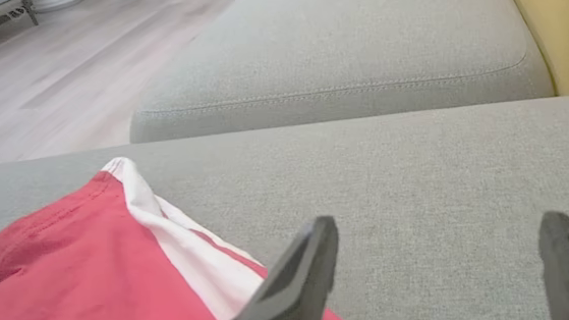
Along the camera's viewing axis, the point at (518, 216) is 265 mm out.
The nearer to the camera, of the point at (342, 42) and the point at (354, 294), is the point at (354, 294).
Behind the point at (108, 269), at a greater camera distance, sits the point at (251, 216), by 57 mm.
